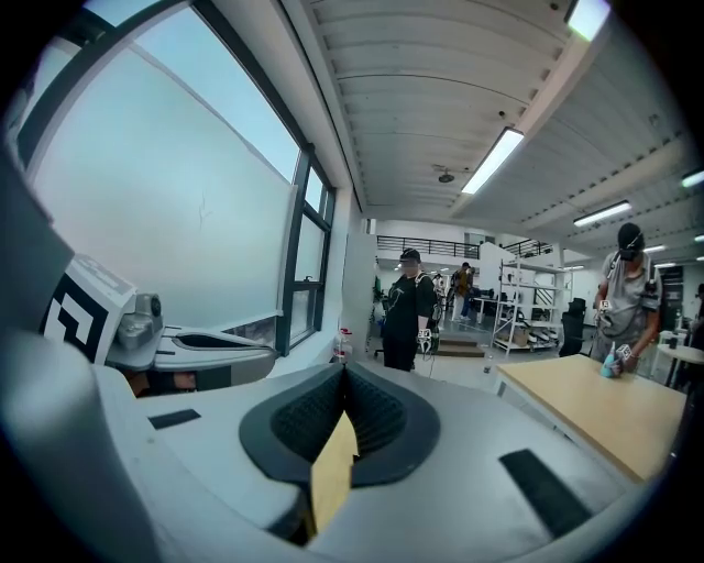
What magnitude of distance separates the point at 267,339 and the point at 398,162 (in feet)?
8.622

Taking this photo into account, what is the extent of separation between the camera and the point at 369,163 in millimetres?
2047

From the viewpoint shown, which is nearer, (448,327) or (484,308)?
(448,327)

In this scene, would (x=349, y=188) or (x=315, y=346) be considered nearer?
(x=315, y=346)

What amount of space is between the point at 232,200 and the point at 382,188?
252.8 centimetres

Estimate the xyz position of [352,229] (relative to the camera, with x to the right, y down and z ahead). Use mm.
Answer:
(68, -849, 2614)

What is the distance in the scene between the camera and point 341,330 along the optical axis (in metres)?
2.082

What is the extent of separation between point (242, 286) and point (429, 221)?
11.549ft

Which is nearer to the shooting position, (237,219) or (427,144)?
(237,219)

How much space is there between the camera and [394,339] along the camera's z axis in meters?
1.591

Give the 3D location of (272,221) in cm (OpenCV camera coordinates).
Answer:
(-61.1, -48.3, 122.3)

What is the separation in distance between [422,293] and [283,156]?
1.768 m

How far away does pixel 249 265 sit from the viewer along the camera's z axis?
1046mm

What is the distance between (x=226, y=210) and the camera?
795 millimetres

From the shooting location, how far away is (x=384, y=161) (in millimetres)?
1958

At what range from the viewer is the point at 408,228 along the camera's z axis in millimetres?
4708

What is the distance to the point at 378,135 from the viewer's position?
4.978 ft
